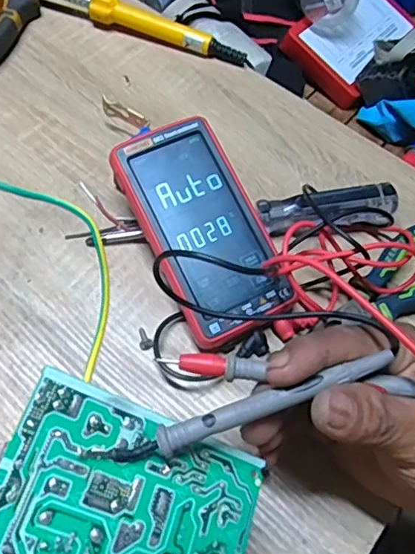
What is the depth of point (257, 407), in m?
0.238
